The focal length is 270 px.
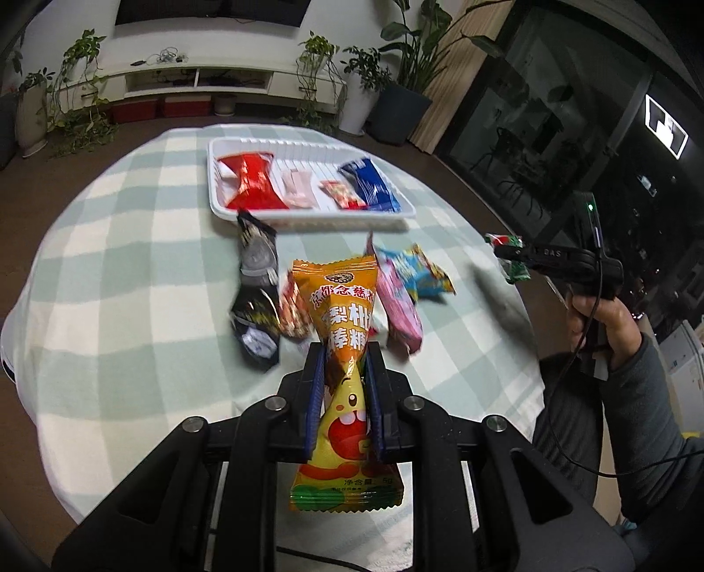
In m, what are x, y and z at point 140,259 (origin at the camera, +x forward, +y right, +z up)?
(0.207, -0.194, 0.022)

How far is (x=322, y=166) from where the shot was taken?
1.410 ft

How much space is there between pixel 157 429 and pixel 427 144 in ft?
8.831

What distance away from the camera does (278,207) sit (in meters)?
0.291

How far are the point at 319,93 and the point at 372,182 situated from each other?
160.5cm

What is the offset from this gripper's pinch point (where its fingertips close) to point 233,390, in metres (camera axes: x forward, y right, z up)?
(0.045, -0.080, -0.044)

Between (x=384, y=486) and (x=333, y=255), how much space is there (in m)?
0.254

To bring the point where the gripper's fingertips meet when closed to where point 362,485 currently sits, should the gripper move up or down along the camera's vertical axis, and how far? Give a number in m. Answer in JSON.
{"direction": "down", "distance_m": 0.027}

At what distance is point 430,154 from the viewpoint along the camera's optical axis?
235.0 centimetres

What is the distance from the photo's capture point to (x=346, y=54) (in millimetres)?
1462

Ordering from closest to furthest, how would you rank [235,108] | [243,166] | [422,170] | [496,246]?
[243,166], [496,246], [235,108], [422,170]

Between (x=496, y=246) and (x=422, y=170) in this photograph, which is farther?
(x=422, y=170)

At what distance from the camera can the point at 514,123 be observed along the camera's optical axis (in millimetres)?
1905

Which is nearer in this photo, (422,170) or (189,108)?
(189,108)

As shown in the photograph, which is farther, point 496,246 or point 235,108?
point 235,108

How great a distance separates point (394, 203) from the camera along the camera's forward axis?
0.387 m

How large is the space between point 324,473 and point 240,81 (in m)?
2.050

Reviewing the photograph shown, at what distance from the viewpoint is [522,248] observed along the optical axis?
27.5 centimetres

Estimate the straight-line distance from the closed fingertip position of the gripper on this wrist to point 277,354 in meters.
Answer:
0.087

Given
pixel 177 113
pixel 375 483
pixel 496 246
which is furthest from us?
pixel 177 113

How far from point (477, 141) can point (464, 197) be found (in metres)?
0.912

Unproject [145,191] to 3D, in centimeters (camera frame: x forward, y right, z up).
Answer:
(25.9, -24.6, 11.3)

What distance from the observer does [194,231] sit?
252 mm

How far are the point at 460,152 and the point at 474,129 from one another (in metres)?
0.306

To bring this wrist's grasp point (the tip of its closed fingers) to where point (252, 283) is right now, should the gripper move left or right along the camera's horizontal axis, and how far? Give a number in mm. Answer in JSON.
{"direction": "left", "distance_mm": 73}

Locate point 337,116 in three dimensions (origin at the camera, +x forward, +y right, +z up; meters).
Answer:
(1.781, -0.049, 1.254)

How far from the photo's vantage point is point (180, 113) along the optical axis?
4.263 feet
